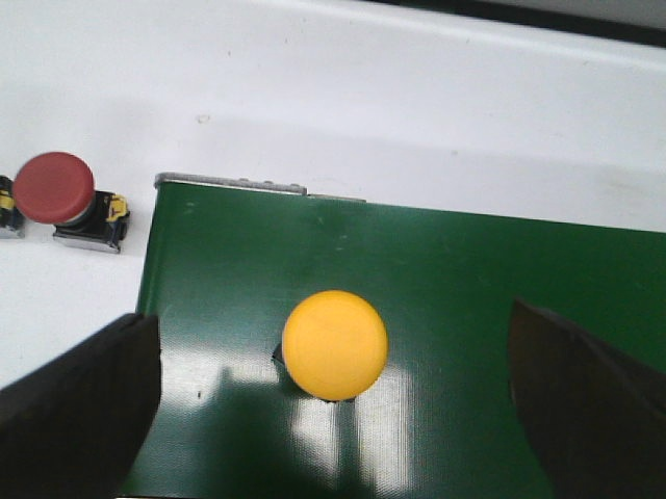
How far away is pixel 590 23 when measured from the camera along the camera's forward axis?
411 millimetres

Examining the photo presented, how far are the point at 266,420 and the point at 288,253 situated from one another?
0.265ft

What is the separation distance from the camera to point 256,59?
373mm

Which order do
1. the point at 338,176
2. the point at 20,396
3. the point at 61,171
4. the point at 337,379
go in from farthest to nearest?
1. the point at 338,176
2. the point at 61,171
3. the point at 337,379
4. the point at 20,396

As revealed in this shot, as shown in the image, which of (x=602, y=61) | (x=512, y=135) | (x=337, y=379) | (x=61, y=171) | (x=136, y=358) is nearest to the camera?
(x=136, y=358)

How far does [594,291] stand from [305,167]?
0.192 metres

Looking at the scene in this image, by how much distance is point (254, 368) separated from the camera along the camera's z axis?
24.5cm

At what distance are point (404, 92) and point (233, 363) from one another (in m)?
0.235

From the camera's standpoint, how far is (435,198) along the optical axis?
1.162ft

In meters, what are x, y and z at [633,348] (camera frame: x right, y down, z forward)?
(0.156, 0.064, 0.268)

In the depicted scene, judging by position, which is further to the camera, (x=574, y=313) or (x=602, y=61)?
(x=602, y=61)

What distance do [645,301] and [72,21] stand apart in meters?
0.410

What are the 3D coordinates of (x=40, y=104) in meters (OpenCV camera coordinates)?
(-0.197, -0.082, 0.346)

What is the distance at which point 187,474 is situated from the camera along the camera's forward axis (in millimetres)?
229

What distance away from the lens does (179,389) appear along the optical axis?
0.785 ft

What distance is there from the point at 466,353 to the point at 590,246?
9.4 cm

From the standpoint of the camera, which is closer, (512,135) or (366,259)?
(366,259)

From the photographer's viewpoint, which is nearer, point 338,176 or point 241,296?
point 241,296

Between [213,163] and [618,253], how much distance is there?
25.2cm

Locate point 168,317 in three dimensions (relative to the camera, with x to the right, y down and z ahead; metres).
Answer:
(-0.080, 0.044, 0.248)

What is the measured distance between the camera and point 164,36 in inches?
14.61

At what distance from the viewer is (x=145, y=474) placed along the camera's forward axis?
227mm

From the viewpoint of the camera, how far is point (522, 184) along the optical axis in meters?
0.365
